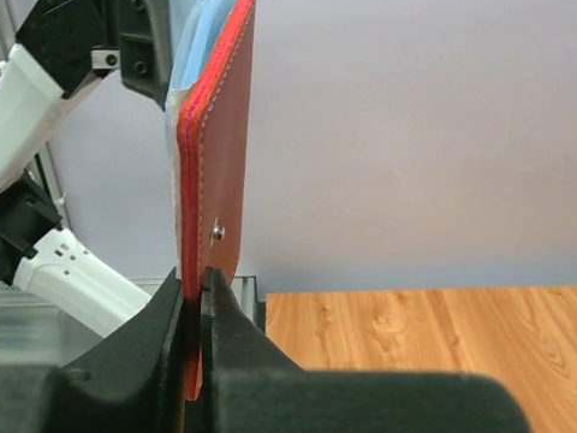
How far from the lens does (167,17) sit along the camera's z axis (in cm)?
21.5

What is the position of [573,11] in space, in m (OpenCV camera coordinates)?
(0.340, -0.247, 0.667)

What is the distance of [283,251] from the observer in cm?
83.1

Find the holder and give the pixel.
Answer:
(220, 168)

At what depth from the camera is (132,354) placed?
8.2 cm

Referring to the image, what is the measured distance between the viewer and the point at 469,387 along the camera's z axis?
35 mm

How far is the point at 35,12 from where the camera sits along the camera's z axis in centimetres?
33.0

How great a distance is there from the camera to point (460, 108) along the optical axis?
724 mm

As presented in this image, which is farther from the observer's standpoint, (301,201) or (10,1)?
(301,201)

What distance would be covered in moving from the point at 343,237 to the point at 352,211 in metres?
0.048

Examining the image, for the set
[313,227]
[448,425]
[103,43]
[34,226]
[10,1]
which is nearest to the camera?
[448,425]

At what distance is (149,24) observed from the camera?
0.237 meters

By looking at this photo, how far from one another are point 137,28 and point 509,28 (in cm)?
56.9

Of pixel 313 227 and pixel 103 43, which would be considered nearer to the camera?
pixel 103 43

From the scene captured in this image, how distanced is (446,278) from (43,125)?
0.669m

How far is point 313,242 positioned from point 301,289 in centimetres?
9.3

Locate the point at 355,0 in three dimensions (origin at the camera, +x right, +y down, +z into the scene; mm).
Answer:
(80, -264, 646)

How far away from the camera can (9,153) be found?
41.0 centimetres
